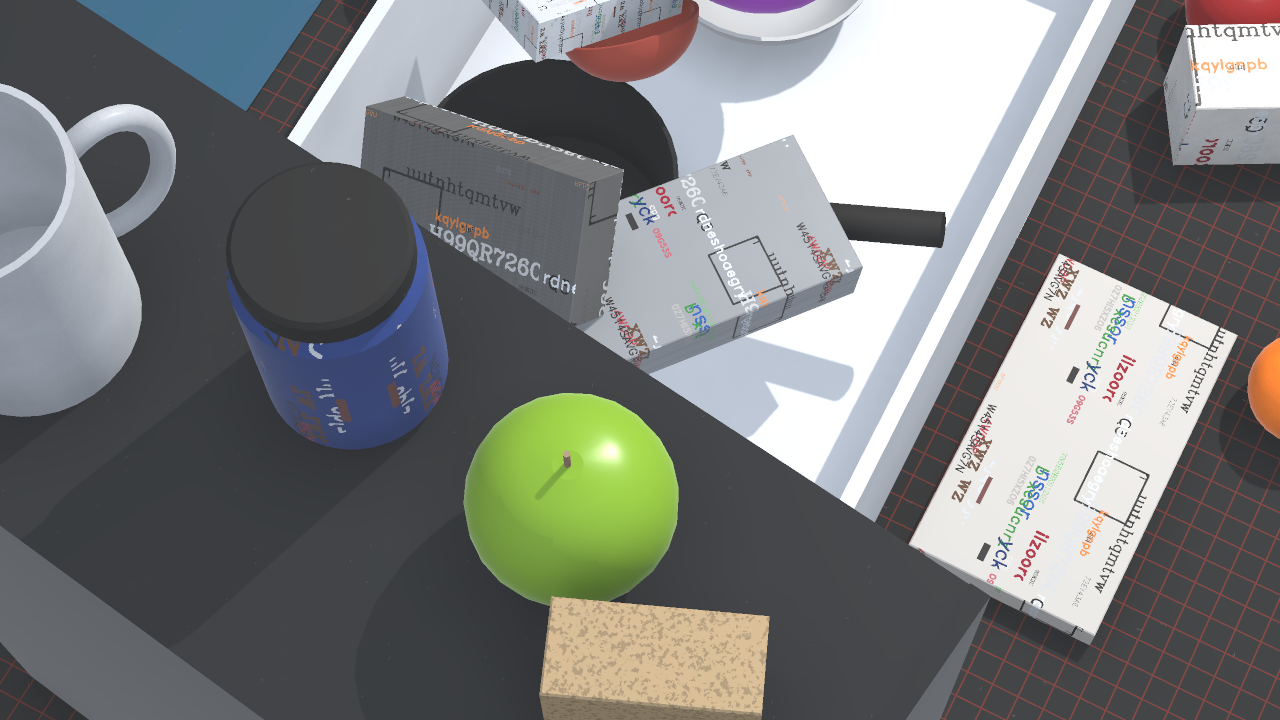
Operator: What's the jar near (337,304)'s width?
Robot: 2.7 inches
Operator: Tell me if the box near (1073,447) is wider than 10 inches. (Y/N)
Robot: N
